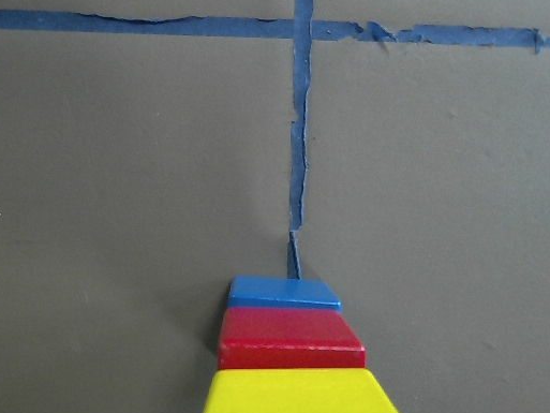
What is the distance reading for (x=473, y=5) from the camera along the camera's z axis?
269 millimetres

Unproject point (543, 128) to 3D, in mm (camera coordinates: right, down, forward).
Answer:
(145, -42, 274)

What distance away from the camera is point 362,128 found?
268 millimetres

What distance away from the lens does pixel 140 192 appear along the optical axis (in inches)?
10.31

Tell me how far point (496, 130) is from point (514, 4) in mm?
67

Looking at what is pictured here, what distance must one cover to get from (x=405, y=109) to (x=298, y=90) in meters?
0.058

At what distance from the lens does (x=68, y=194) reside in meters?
0.260

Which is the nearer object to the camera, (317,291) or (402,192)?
(317,291)

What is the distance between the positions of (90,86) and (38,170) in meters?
0.052

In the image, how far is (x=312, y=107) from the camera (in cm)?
26.6

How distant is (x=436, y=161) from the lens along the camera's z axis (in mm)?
271

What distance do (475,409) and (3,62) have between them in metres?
0.314

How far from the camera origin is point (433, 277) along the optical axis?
0.897ft

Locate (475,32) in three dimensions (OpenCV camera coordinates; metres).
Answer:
(0.106, -0.092, 0.270)

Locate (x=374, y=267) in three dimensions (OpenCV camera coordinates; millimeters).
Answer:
(54, 33, 271)

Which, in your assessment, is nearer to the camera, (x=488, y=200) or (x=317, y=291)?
(x=317, y=291)

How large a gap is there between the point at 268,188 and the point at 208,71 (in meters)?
0.069

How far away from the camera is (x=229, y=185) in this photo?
0.265 m

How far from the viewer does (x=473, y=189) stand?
0.896ft

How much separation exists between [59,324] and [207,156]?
0.120 m
